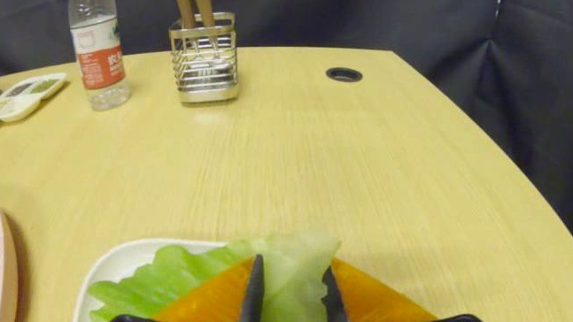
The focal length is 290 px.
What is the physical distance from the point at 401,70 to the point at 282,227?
417 millimetres

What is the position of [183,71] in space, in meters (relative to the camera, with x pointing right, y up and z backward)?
(-0.130, 0.126, -0.323)

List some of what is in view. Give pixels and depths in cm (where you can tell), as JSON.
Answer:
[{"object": "water bottle", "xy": [97, 37]}, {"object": "white tray", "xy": [110, 272], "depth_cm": 14.6}, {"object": "leafy greens", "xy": [284, 308]}, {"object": "wire utensil holder", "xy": [204, 55]}, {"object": "wooden table", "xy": [303, 166], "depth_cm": 24.8}]

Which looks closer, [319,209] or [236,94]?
[319,209]

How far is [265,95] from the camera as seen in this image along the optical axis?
366 millimetres

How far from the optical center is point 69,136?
286 mm

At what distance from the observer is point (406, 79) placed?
0.427 meters

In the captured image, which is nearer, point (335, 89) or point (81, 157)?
point (81, 157)

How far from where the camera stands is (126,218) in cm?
19.4

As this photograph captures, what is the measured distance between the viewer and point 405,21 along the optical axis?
605 mm

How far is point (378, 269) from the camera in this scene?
0.532 feet

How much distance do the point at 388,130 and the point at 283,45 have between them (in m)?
0.477

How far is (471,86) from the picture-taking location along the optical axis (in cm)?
68.7

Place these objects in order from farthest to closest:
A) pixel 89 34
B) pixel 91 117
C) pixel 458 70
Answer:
pixel 458 70
pixel 91 117
pixel 89 34

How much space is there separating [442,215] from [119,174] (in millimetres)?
282

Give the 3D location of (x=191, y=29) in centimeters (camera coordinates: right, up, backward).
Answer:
(-10.4, 15.8, -26.3)

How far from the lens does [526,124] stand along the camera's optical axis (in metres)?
0.526

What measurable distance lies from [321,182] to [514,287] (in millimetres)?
185
